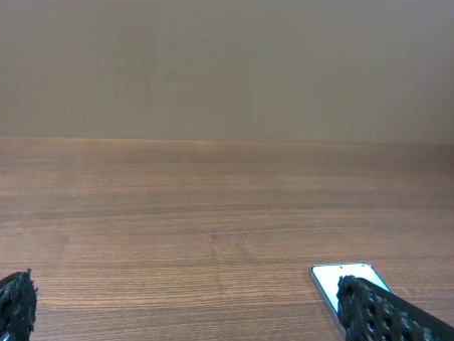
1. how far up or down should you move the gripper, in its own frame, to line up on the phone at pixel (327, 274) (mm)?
171 down
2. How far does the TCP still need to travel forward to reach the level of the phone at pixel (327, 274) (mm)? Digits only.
192
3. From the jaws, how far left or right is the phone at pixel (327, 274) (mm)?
142 right
